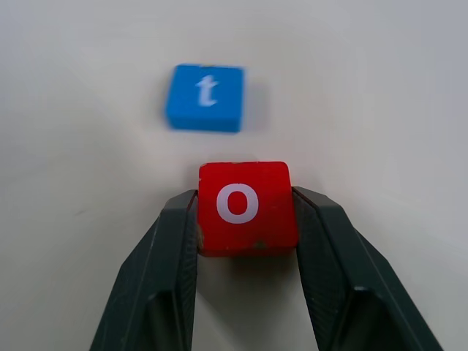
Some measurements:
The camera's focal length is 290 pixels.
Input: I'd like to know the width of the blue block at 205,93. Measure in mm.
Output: To fit around the blue block at 205,93, the fingers should spread 29 mm.
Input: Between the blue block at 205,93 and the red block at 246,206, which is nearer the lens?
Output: In this photo, of the red block at 246,206 and the blue block at 205,93, the one closer to the camera is the red block.
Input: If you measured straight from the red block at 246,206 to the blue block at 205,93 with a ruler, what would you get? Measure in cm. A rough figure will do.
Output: A straight line from the red block at 246,206 to the blue block at 205,93 would be 5 cm long.
